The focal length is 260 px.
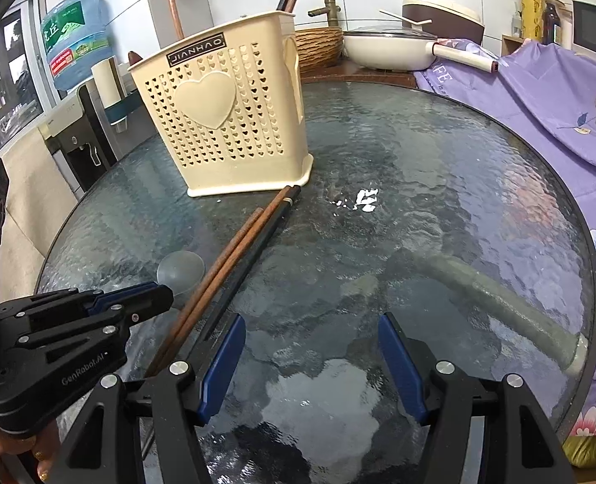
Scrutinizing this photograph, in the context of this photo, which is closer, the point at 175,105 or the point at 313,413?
the point at 313,413

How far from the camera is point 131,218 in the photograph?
0.266m

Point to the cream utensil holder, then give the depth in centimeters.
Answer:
(231, 121), 19.2 centimeters

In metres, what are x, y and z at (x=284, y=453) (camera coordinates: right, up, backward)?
(-0.008, -0.103, -0.095)

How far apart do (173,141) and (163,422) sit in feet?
0.767

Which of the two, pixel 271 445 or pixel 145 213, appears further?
pixel 145 213

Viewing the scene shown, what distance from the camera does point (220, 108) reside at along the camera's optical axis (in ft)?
0.592

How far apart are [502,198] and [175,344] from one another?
0.959 ft

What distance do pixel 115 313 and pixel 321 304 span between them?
0.117m

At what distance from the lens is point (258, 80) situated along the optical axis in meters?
0.160

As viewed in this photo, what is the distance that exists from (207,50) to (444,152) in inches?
10.13

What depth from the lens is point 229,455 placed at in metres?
0.096

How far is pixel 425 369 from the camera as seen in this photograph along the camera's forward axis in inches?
2.80

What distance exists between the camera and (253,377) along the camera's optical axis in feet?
0.414

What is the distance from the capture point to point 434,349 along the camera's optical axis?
0.384 ft

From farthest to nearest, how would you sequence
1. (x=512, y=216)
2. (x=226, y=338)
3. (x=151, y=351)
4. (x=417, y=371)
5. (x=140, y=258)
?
(x=140, y=258)
(x=512, y=216)
(x=151, y=351)
(x=226, y=338)
(x=417, y=371)

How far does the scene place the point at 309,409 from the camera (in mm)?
110

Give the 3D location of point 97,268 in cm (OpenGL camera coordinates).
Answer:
(-22.1, -2.7, -21.7)
